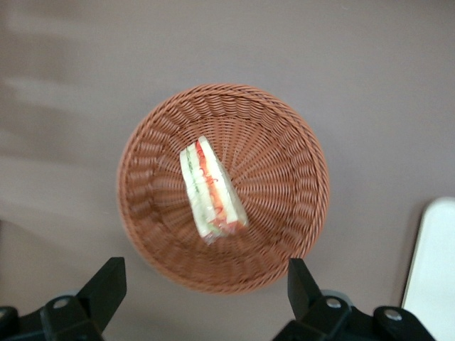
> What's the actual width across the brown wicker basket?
Just about 287 millimetres.
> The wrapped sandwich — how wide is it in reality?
55 millimetres
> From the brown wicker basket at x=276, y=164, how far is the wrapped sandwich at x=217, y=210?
Somewhere around 141 millimetres.
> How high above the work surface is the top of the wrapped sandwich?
Its top is 127 millimetres up.
